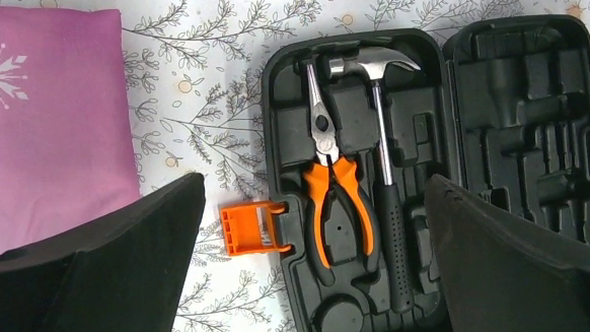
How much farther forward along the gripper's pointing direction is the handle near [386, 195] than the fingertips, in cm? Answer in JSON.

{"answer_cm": 7.7}

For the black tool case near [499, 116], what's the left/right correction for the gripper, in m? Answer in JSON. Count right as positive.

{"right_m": 0.157}

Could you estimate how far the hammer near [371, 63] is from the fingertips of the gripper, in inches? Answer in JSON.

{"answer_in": 6.5}

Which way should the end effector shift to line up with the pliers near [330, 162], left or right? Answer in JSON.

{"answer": "right"}

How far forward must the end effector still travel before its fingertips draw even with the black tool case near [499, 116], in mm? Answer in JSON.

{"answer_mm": 146}

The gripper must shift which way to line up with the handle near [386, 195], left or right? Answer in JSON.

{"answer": "right"}

